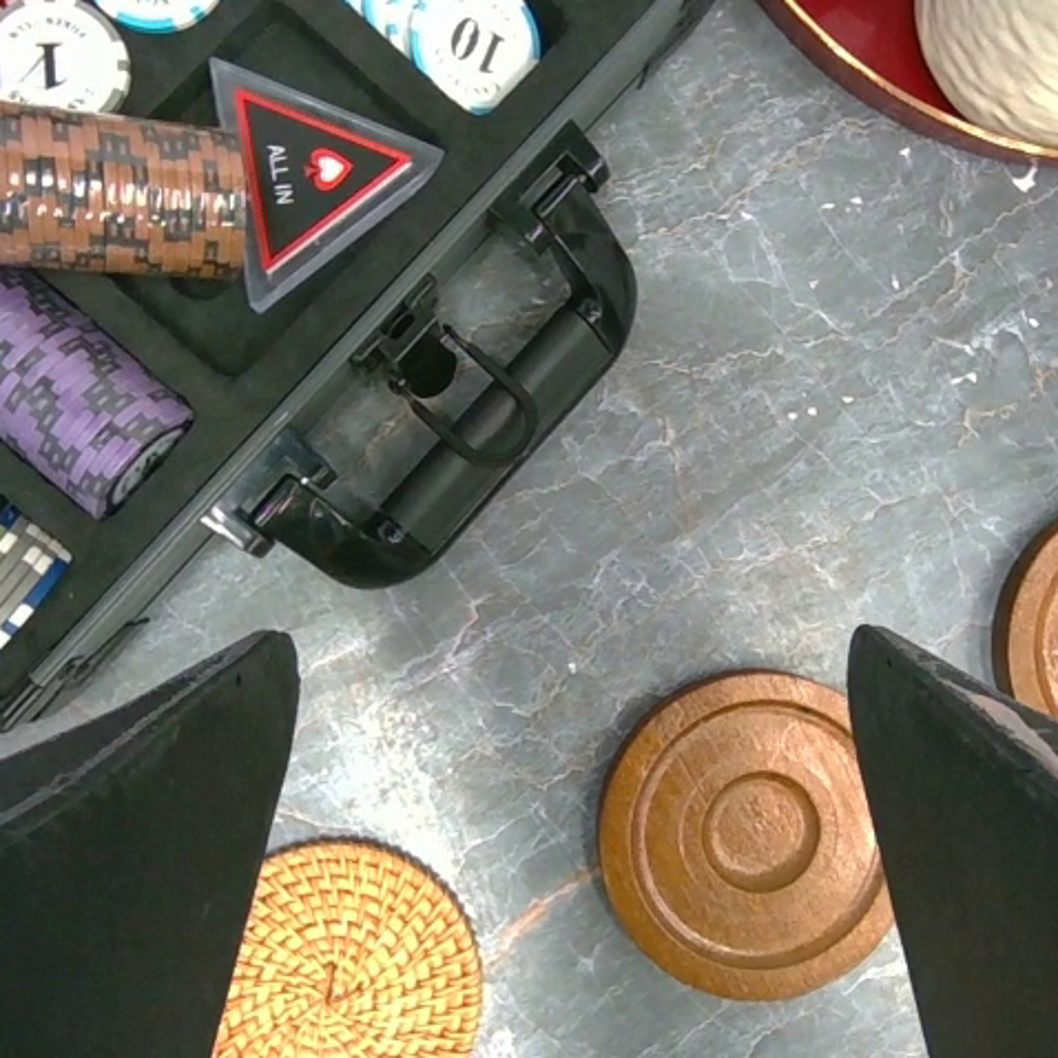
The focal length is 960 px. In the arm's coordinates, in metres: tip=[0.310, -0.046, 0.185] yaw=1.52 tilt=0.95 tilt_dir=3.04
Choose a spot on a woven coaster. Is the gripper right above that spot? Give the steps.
Woven coaster: at (359, 952)
Where the gripper would land: (534, 620)
Error right in the picture ≈ -0.057 m
Error up in the picture ≈ -0.107 m
Picture right, in the arm's axes = (cos(yaw), sin(yaw)) = (cos(1.52), sin(1.52)) = (0.051, 0.999)
Picture up, in the arm's axes = (-sin(yaw), cos(yaw)) = (-0.999, 0.051)
Move = error right × picture right + error up × picture up = -0.057 × (0.051, 0.999) + (-0.107) × (-0.999, 0.051) = (0.104, -0.062) m
Goal = tip + move = (0.310, -0.046) + (0.104, -0.062) = (0.414, -0.108) m
Distance to move = √(0.104² + (-0.062)²) = 0.121 m
Lined up (within 0.02 m)? 0.121 ≥ 0.02, so no
